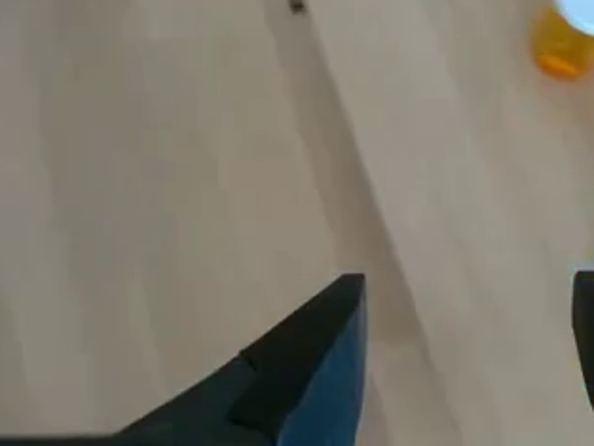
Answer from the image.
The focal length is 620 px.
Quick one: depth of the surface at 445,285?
0.303 meters.
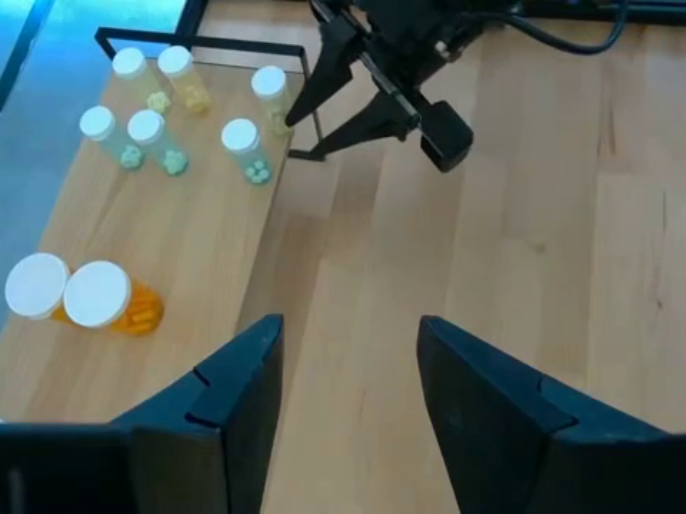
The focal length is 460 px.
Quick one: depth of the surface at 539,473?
0.062 meters.
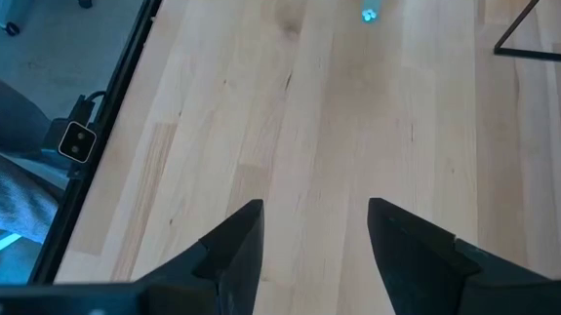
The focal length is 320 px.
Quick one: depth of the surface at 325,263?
0.339 meters.
